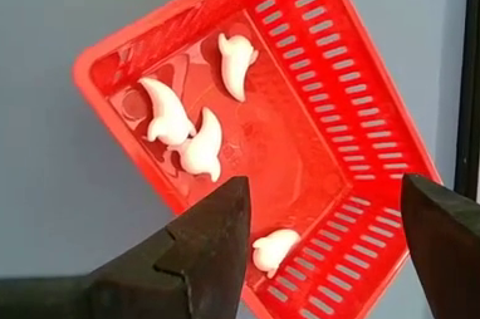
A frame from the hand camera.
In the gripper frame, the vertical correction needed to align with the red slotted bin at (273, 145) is 2.7 cm down.
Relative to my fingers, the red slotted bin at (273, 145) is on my left.
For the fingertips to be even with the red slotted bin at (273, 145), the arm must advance 10.7 cm.
